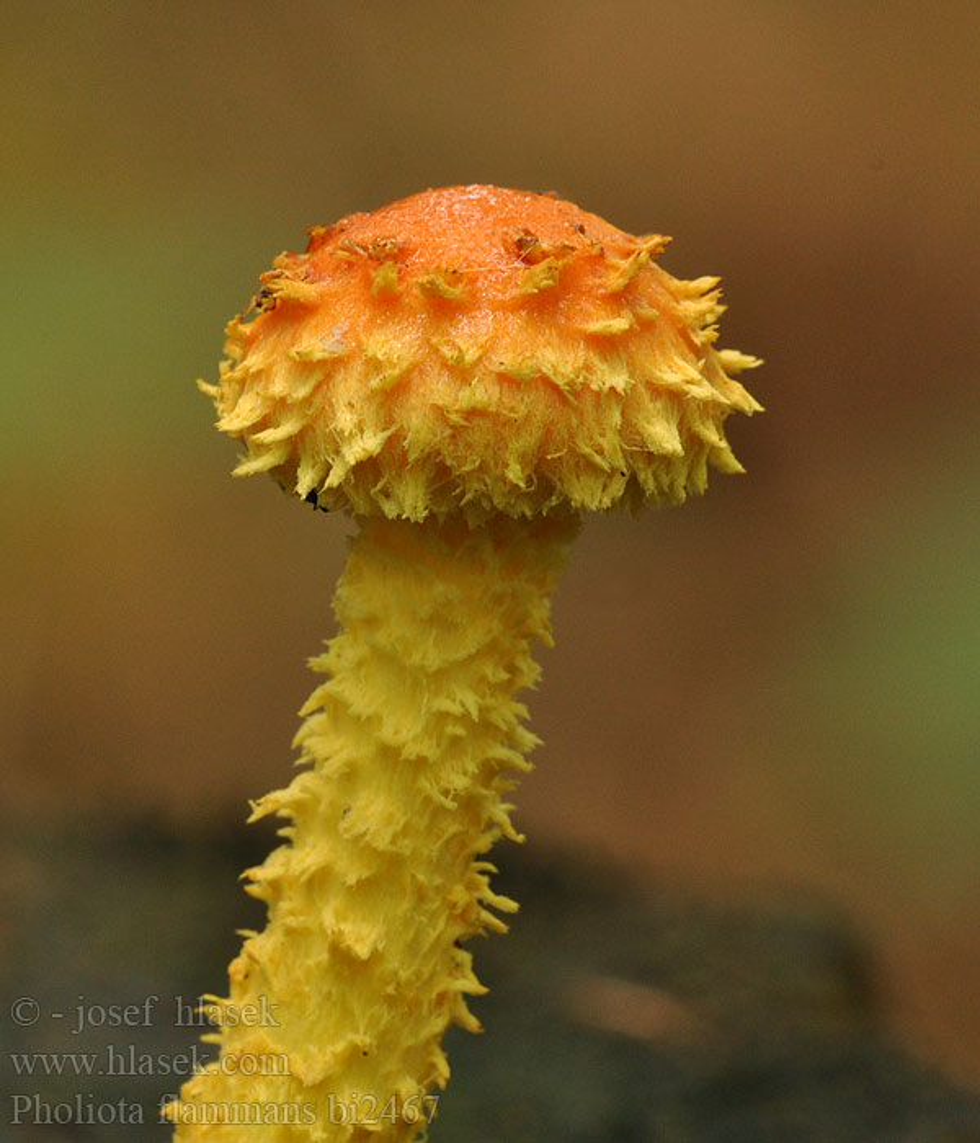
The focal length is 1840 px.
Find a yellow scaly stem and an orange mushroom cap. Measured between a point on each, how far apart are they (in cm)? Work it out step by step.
Yellow scaly stem: at (384, 841), depth ≈ 8.9 cm
Orange mushroom cap: at (477, 363), depth ≈ 8.0 cm
Gap in the image plane ≈ 2.3 cm
Depth gap = 8.9 − 8.0 = 0.9 cm
Straight-line distance = √(gap in the image plane² + depth gap²) = √(2.3² + 0.9²) = 2.5 cm
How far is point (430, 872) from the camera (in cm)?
9.2
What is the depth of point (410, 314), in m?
0.082
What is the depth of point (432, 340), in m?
0.081
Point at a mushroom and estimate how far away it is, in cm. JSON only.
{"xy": [430, 604], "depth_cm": 8.8}
